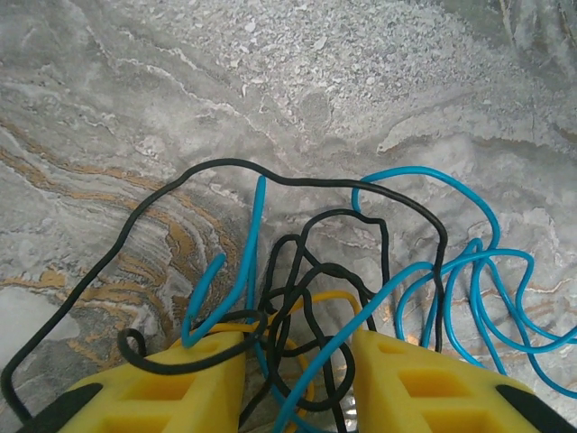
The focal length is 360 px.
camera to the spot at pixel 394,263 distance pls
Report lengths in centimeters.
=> 11.2 centimeters
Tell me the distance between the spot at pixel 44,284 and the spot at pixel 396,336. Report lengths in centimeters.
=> 9.7 centimeters
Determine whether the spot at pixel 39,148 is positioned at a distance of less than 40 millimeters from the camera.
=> No
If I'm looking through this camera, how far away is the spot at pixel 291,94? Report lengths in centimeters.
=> 10.9 centimeters
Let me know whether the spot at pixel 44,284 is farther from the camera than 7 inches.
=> No
